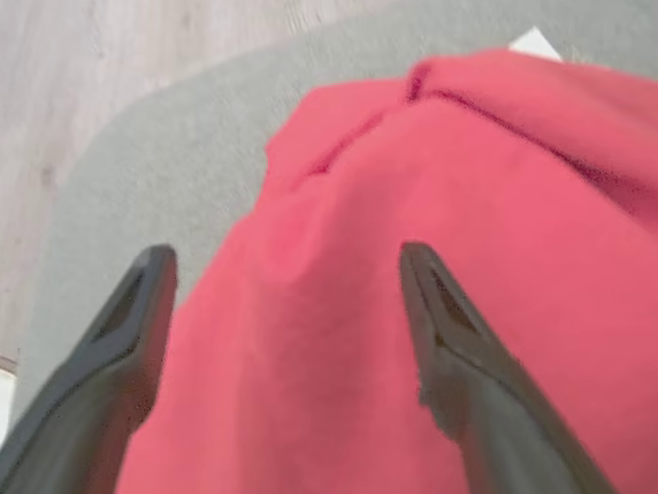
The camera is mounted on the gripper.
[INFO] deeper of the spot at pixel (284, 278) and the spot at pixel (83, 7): The spot at pixel (83, 7)
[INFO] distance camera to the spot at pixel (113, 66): 924 millimetres
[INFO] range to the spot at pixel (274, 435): 114 millimetres
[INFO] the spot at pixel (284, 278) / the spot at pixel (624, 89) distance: 129 millimetres
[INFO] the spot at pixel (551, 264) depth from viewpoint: 110 millimetres
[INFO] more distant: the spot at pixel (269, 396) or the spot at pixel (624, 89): The spot at pixel (624, 89)
